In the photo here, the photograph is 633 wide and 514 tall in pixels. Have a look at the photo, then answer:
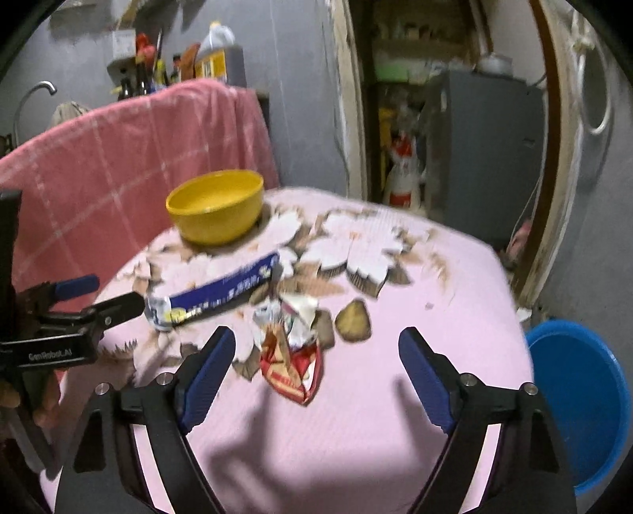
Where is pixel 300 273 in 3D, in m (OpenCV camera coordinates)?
(-0.013, 0.010, 0.243)

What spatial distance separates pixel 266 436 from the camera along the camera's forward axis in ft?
0.391

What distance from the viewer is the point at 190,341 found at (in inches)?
6.97

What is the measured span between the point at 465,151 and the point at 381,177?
705mm

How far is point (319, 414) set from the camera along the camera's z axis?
0.131 metres

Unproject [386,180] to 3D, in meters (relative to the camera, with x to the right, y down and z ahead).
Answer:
(0.467, -0.531, 1.454)

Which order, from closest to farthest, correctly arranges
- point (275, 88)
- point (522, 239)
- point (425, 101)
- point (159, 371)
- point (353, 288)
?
point (159, 371)
point (353, 288)
point (275, 88)
point (522, 239)
point (425, 101)

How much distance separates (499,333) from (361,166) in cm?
58.9

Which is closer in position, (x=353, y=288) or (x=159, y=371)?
(x=159, y=371)

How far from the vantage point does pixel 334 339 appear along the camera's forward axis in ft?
0.591

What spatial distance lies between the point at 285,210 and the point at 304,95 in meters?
0.440

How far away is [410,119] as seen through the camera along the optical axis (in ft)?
3.996

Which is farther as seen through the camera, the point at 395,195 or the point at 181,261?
the point at 395,195

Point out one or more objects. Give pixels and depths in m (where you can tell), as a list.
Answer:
- blue wrapper (218, 297): 0.210 m
- red-and-gold wrapper (295, 368): 0.144 m
- silver wrapper (293, 316): 0.181 m
- blue plastic basin (586, 403)

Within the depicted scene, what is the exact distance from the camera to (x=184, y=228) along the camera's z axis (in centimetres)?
26.3

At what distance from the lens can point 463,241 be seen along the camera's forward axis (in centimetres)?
26.4

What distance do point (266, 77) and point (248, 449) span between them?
76.2 centimetres

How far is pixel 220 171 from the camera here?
432 millimetres
